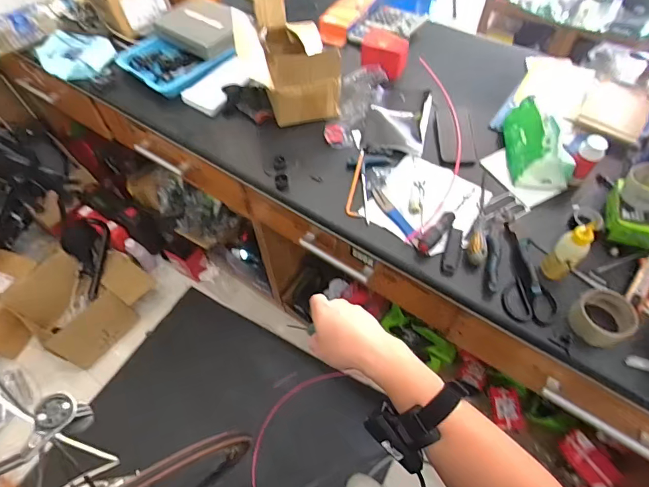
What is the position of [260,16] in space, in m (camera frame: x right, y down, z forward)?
(-0.155, -0.553, 0.986)

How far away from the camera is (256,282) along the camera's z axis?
1530 millimetres

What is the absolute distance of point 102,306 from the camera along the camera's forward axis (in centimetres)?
151.4

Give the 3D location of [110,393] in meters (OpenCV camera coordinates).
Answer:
(-0.760, 0.534, 1.443)

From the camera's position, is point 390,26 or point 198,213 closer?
point 390,26

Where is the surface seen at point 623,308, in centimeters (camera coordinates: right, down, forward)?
(48.2, 10.5, 65.4)

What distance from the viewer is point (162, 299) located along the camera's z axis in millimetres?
1706

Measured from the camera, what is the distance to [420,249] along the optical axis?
29.73 inches

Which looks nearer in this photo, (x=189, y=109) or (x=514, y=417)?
(x=189, y=109)

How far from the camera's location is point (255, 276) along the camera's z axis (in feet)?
4.969

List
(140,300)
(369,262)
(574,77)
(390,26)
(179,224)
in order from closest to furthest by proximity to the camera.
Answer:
1. (369,262)
2. (574,77)
3. (390,26)
4. (179,224)
5. (140,300)

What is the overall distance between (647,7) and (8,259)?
262.4 cm

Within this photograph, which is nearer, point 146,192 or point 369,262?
point 369,262

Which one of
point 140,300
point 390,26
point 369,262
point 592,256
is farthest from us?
point 140,300

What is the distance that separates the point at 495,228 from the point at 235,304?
1.159 meters

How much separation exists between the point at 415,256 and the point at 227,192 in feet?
1.799

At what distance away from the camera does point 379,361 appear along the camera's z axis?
1.350 feet

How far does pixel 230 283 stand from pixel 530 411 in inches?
46.04

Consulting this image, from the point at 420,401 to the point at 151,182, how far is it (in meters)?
1.296

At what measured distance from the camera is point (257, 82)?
99.5 centimetres

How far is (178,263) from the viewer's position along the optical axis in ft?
5.594

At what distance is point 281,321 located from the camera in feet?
5.162

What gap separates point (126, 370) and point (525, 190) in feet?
4.735
